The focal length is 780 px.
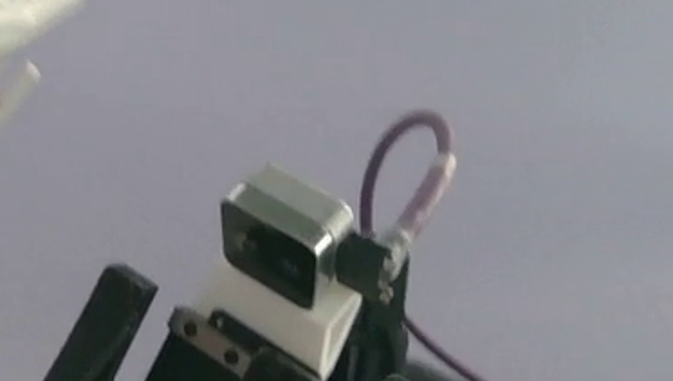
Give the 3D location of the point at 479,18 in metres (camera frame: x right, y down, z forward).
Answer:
(0.136, -0.169, 0.856)

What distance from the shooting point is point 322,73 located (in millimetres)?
833

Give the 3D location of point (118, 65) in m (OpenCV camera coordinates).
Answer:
(-0.232, -0.133, 0.816)

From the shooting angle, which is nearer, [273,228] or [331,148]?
[273,228]

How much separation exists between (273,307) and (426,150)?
0.558m

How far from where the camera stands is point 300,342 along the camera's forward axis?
28.6cm

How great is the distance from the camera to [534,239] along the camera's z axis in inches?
32.52

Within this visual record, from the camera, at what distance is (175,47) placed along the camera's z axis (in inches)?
32.45

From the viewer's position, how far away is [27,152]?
0.793 metres

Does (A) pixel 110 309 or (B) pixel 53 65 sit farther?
(B) pixel 53 65

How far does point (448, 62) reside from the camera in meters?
0.846

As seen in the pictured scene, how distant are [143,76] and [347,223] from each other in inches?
23.39

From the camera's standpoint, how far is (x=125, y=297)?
28.1cm

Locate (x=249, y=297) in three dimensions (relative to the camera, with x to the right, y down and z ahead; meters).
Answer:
(-0.033, 0.040, 0.292)

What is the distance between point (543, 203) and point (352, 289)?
58.6 centimetres

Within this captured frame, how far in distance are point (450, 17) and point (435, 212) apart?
0.199 m

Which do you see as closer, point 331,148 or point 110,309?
point 110,309

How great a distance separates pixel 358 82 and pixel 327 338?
574 millimetres

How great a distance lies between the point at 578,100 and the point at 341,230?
632 millimetres

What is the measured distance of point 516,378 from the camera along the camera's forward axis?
80.1 cm

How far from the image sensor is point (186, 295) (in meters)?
0.783
